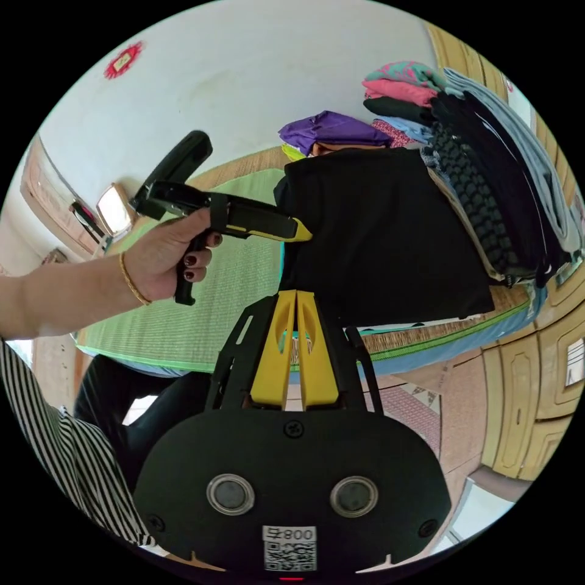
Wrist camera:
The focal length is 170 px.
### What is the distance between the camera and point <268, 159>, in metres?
0.684 metres.

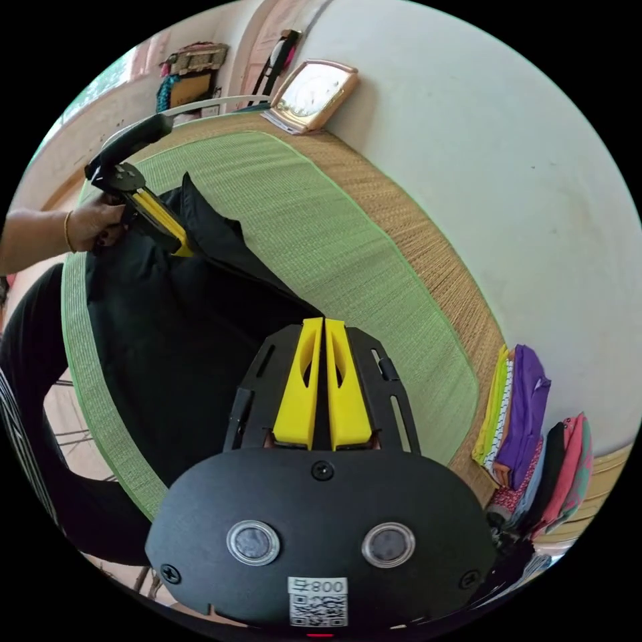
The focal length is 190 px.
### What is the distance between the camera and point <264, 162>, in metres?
0.443 metres.

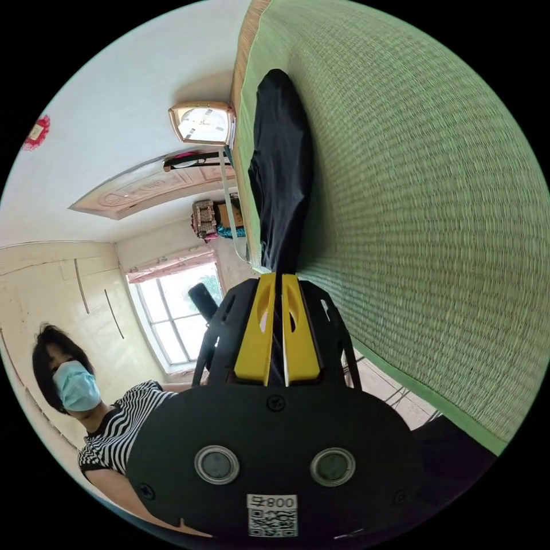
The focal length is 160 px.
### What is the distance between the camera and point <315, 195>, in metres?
0.225 metres.

